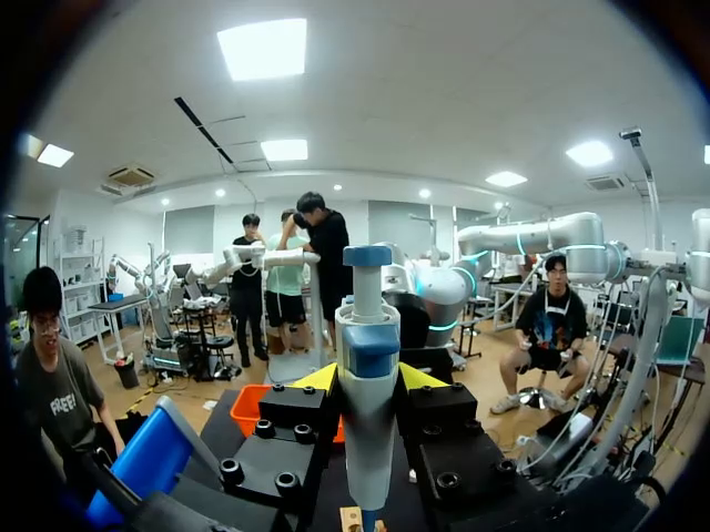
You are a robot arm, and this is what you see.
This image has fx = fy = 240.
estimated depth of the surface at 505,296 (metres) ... 4.46
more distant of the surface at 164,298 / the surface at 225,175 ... surface at 225,175
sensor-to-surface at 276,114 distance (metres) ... 1.82
